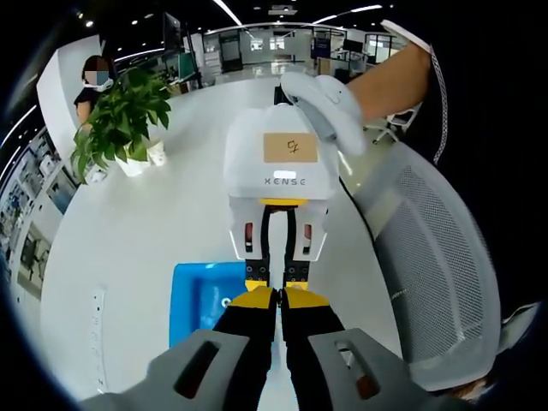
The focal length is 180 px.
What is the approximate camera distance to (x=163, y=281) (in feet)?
0.857

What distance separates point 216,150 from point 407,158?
0.499 meters

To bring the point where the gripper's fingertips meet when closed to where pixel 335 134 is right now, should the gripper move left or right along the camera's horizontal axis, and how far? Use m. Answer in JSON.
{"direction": "right", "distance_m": 0.028}

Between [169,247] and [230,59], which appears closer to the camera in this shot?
[169,247]

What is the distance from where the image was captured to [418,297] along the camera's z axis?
0.671 feet

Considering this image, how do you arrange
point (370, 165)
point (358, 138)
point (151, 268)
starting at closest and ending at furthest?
point (358, 138) < point (151, 268) < point (370, 165)

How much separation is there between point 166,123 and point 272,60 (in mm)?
5422

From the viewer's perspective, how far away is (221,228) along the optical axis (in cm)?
33.3

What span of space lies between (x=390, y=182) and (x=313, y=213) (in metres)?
0.249

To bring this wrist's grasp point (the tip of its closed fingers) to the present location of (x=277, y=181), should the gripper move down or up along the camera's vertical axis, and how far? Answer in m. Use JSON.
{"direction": "up", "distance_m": 0.070}

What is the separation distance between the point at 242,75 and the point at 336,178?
4.919 meters

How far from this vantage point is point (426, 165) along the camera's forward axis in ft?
0.717

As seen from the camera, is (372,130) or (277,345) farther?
(372,130)

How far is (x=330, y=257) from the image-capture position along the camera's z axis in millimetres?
289

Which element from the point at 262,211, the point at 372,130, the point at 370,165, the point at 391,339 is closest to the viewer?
the point at 262,211

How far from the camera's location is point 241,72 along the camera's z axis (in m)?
3.933

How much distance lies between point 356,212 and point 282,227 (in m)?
0.155

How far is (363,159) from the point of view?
1.626 metres

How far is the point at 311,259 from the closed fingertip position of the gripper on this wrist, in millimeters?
51

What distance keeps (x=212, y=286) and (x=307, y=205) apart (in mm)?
213

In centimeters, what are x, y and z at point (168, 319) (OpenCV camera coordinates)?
(-18.2, 18.7, 21.7)

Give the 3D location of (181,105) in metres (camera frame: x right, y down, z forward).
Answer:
(-0.633, -0.673, 0.938)

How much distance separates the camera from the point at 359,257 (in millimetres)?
285

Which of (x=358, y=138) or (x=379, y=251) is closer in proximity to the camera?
(x=358, y=138)

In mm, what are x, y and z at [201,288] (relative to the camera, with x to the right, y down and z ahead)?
(-123, 133, 255)

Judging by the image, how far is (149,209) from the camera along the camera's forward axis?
14.61 inches

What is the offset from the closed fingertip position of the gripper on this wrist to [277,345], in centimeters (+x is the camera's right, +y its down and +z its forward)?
(-0.3, 13.7, 8.6)
